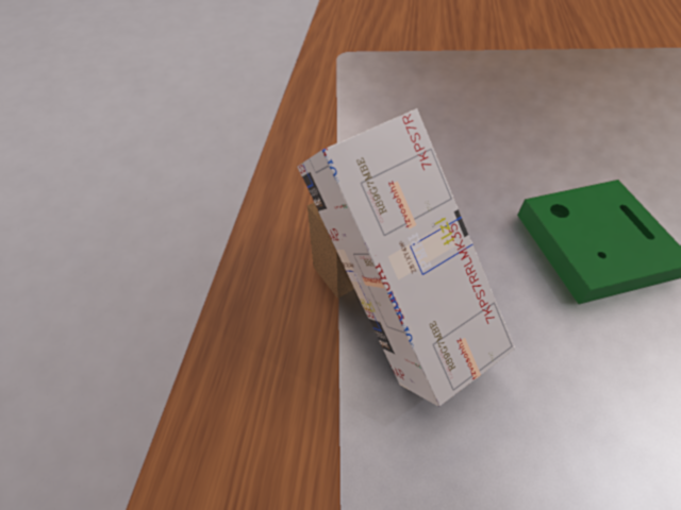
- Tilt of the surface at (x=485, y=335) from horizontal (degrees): 42
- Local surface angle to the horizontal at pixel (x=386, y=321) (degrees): 90
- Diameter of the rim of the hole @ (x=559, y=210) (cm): 1.4
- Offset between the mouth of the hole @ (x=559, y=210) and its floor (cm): 0.7
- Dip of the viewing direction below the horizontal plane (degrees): 53
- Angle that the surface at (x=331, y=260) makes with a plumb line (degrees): 0
